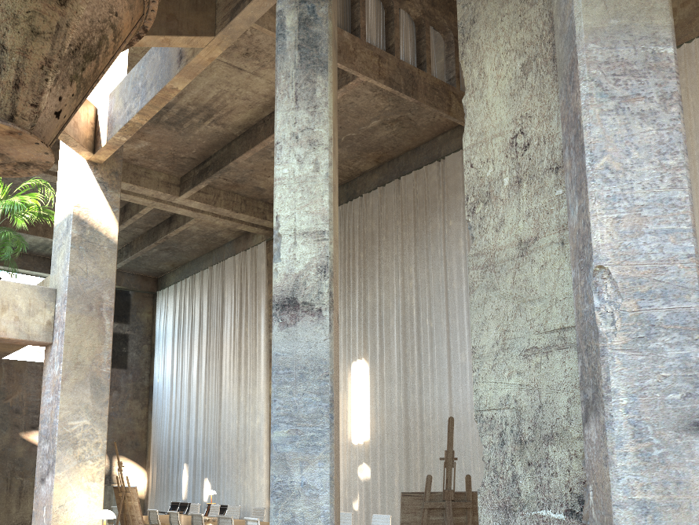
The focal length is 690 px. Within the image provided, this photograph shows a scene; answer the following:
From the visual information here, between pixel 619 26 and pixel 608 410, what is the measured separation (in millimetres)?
1308

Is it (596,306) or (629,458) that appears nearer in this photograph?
(629,458)

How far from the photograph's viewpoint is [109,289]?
8853 millimetres

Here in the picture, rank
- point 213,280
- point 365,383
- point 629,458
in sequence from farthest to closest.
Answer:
point 213,280 → point 365,383 → point 629,458

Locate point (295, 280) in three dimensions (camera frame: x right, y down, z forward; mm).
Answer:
(-286, 100, 3672)

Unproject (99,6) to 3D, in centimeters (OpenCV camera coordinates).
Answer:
(-154, -156, 443)

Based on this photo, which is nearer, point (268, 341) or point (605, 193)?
point (605, 193)

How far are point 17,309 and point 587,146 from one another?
7.85 meters

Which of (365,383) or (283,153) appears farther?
(365,383)

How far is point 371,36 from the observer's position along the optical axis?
45.7 feet

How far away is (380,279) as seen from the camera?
16.9 metres

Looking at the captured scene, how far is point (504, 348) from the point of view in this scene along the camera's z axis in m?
3.39

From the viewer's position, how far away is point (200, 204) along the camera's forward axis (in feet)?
61.8

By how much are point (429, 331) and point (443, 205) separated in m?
2.83

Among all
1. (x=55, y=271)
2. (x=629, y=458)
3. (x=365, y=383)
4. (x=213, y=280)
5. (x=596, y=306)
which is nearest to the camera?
(x=629, y=458)

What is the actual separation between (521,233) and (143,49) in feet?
37.4

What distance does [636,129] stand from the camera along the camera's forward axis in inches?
92.7

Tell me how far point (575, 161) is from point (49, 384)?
7710mm

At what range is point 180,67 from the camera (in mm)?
7243

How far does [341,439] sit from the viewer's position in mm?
16869

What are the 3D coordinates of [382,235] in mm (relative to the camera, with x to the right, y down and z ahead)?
(813, -642, 17063)

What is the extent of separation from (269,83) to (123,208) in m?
8.02

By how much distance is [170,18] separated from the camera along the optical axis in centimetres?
675
